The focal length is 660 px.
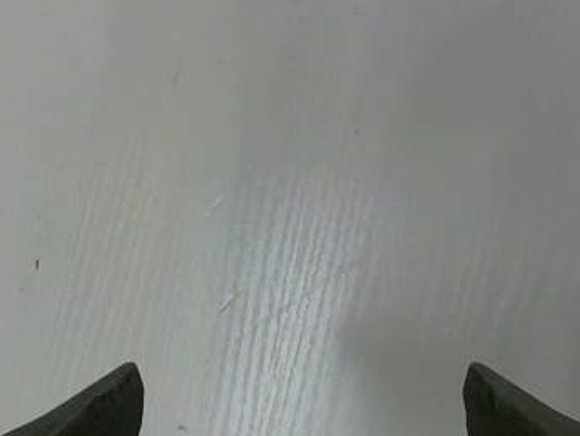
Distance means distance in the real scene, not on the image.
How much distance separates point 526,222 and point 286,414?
9.6cm

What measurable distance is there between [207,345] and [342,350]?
4.7 centimetres

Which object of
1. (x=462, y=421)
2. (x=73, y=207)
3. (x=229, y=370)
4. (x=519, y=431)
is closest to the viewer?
(x=519, y=431)

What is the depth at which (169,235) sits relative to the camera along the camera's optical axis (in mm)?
229

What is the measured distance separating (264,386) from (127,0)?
0.466ft

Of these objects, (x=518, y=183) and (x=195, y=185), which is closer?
(x=518, y=183)

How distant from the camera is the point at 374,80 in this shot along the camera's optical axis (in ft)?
0.684

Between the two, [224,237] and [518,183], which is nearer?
[518,183]

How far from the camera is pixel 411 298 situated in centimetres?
19.9

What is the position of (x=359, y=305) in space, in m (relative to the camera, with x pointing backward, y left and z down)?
(-0.205, -0.022, 0.027)

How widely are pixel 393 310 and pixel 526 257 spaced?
0.138 ft

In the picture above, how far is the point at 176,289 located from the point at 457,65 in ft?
0.380

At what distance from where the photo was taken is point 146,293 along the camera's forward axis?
0.231 m

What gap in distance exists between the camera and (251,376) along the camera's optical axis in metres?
0.215

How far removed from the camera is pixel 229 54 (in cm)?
22.6

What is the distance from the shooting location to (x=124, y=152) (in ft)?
0.780

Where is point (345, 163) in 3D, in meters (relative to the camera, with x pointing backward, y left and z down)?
(-0.210, -0.018, -0.017)

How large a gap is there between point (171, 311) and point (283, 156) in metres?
0.066

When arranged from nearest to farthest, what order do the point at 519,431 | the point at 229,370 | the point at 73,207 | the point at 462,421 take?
the point at 519,431 → the point at 462,421 → the point at 229,370 → the point at 73,207

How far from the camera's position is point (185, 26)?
9.16 inches

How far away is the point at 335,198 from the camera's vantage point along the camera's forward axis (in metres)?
0.210

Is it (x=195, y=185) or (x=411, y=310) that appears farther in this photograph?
(x=195, y=185)

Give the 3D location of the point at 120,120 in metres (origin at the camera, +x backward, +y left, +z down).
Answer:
(-0.239, 0.059, -0.034)
